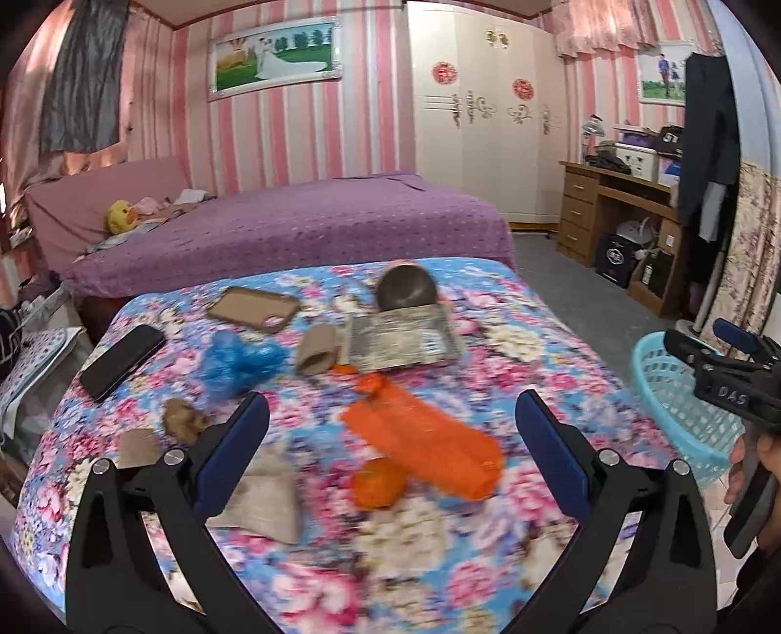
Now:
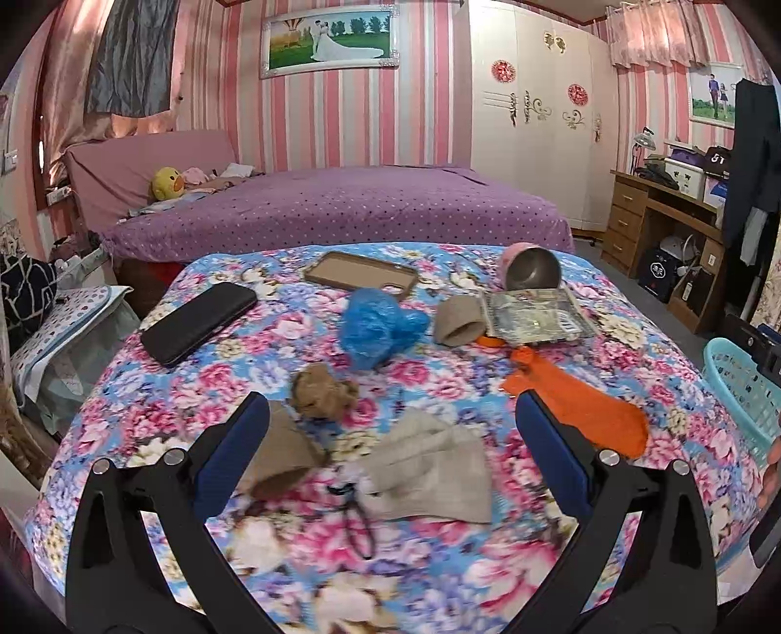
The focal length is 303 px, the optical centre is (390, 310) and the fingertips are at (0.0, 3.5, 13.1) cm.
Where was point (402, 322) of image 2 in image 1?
[252, 357]
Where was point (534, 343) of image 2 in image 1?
[385, 369]
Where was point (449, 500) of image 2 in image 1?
[258, 518]
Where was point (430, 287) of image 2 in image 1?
[308, 315]
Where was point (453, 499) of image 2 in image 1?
[261, 518]
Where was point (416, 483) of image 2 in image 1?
[235, 500]
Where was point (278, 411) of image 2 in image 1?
[146, 437]
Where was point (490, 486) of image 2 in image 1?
[297, 511]
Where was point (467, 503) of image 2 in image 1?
[272, 523]
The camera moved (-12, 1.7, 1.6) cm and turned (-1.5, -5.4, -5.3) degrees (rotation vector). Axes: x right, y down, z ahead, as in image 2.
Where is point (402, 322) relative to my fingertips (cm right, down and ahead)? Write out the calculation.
Match in image 1: (252, 357)
Lens distortion: too large to triangulate
Depth by eye ≈ 26.0 cm
Right of the camera = (x - centre x) · depth / focal length = (402 - 390) · 26.0 / 303 = 1.0 cm
Down from the camera = (y - centre y) · depth / focal length = (322 - 310) · 26.0 / 303 = 1.0 cm
Offset = (right, down, depth) - fingertips = (1.0, 1.0, 26.0) - (0.0, 3.5, 13.1) = (1.0, -2.5, 12.9) cm
If I closed now, would that point be between the fingertips? no
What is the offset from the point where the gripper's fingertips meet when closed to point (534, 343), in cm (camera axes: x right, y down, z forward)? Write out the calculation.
Match in image 1: (385, 369)
Lens distortion: too large to triangulate
Depth by eye ≈ 26.5 cm
Right of the camera ≈ 13.8 cm
Down from the camera ≈ 3.1 cm
Offset = (right, down, depth) - fingertips = (13.8, 3.1, 26.5) - (0.0, 3.5, 13.1) = (13.8, -0.4, 13.4) cm
If I closed now, would that point be between the fingertips? no
